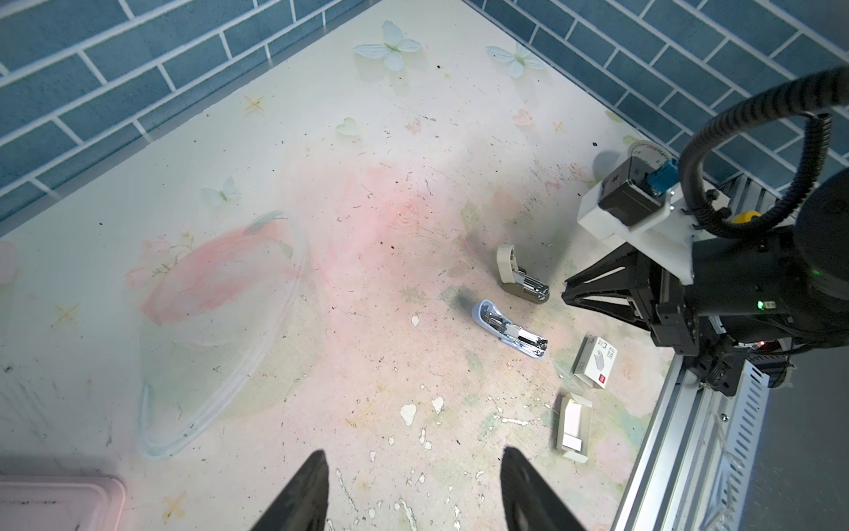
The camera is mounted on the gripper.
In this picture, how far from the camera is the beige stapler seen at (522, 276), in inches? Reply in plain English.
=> The beige stapler seen at (522, 276) has a depth from the camera of 15.1 inches.
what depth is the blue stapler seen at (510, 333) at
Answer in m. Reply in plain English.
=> Along the camera's viewing axis, the blue stapler seen at (510, 333) is 0.365 metres out.
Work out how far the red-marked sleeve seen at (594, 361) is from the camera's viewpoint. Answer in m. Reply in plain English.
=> Measured from the camera, the red-marked sleeve seen at (594, 361) is 0.372 metres away.
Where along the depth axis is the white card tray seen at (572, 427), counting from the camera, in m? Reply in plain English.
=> Relative to the camera, the white card tray seen at (572, 427) sits at a depth of 0.353 metres.
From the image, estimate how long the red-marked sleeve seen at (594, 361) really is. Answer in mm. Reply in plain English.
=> A ruler laid along the red-marked sleeve seen at (594, 361) would read about 57 millimetres.
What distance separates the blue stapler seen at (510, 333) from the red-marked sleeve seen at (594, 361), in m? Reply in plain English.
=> From the blue stapler seen at (510, 333) to the red-marked sleeve seen at (594, 361) it is 0.112 metres.
